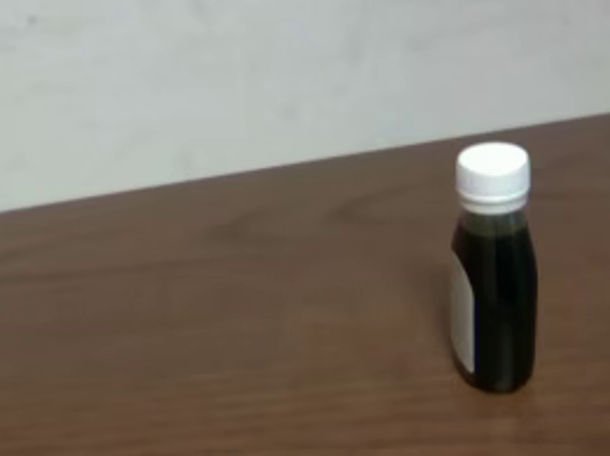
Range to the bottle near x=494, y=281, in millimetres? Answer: 329 millimetres.
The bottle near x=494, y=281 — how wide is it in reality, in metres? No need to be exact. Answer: 0.03 metres.
